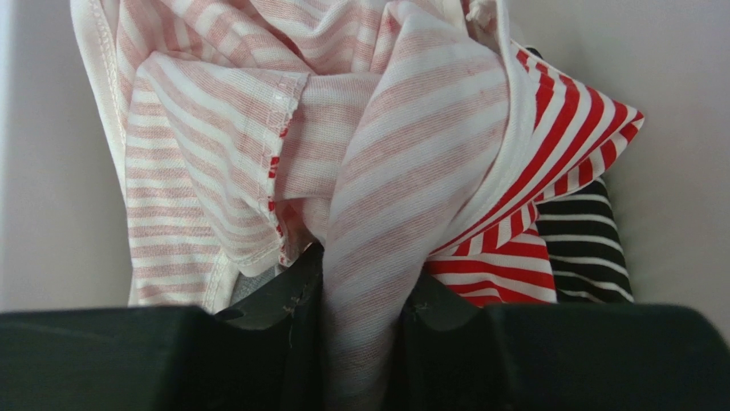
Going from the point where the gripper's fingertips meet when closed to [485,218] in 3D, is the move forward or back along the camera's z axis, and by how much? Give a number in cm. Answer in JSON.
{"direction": "back", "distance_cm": 3.8}

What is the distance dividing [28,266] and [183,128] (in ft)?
0.316

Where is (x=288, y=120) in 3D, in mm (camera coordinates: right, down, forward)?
(-19, -22, 97)

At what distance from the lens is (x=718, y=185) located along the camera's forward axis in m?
0.118

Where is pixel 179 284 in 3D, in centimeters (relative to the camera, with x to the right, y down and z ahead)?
(-6.7, 3.0, 13.6)

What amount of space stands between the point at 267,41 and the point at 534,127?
0.274 feet

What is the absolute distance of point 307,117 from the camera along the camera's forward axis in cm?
10.0

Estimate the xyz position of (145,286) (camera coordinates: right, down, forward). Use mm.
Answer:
(-80, 31, 136)

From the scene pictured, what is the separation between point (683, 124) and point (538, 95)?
66 millimetres

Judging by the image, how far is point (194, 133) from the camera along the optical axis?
114 millimetres

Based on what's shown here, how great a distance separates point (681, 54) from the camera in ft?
0.414

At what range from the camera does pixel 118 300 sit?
17.8 cm

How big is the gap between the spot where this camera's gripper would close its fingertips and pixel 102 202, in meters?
0.130

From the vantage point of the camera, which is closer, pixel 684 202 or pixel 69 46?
pixel 684 202

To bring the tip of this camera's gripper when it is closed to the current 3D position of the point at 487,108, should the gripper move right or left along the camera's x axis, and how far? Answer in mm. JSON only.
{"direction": "right", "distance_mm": 33}

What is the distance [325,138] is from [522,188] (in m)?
0.063

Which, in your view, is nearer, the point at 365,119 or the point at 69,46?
the point at 365,119

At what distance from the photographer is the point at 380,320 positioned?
0.279ft

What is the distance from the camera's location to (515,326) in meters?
0.038

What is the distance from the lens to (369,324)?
0.085 m

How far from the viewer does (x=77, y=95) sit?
0.174 m

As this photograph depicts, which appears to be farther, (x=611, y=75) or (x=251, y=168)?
(x=611, y=75)

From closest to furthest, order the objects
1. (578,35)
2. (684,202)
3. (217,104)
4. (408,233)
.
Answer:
(408,233) → (217,104) → (684,202) → (578,35)

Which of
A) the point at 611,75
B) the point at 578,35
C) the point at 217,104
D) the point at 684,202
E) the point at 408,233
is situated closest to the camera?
the point at 408,233

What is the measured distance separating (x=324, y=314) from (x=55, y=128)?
0.160 metres

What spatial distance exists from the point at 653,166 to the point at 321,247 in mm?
134

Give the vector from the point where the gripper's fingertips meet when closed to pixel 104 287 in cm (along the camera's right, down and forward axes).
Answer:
(-12.1, 2.2, 2.3)
